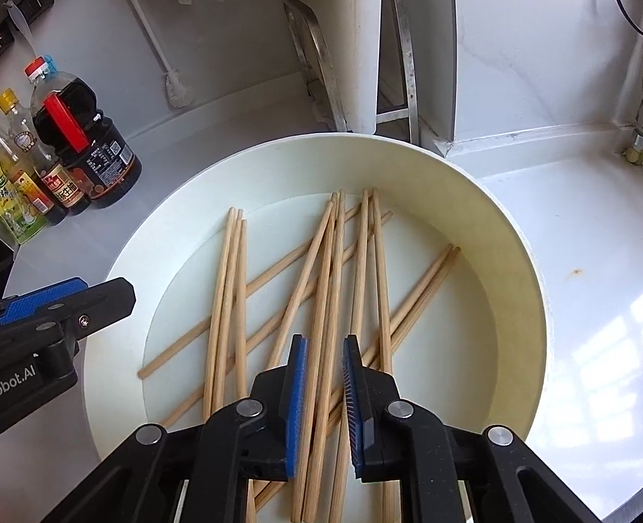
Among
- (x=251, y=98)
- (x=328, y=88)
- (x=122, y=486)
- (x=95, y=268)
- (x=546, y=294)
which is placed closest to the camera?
(x=122, y=486)

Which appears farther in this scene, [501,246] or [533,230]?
[533,230]

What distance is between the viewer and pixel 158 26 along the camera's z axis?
12.22 inches

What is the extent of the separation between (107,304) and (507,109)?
1.080ft

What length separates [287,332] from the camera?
0.210 m

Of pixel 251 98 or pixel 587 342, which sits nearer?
pixel 587 342

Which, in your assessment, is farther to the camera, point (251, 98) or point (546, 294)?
point (251, 98)

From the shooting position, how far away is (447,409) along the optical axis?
0.534 feet

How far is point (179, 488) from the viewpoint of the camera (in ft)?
0.197

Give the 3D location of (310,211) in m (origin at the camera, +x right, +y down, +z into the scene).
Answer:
(-0.009, -0.042, 0.269)

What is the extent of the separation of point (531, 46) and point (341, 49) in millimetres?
166

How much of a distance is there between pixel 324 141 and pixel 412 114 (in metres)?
0.098

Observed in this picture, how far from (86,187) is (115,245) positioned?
124 mm

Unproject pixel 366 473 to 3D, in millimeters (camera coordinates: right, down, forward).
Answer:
(10, 49, 62)

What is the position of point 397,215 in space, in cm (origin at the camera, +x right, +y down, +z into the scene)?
(6.0, -3.7, 24.7)

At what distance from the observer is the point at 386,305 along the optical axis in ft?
0.645

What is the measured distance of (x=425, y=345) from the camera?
0.616 feet

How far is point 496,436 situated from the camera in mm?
62

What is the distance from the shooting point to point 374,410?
77 mm

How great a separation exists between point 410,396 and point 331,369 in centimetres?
5.0

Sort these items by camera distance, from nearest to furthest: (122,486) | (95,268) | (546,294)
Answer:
(122,486), (546,294), (95,268)

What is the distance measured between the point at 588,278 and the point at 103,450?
0.378m

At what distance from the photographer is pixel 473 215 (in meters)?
0.190
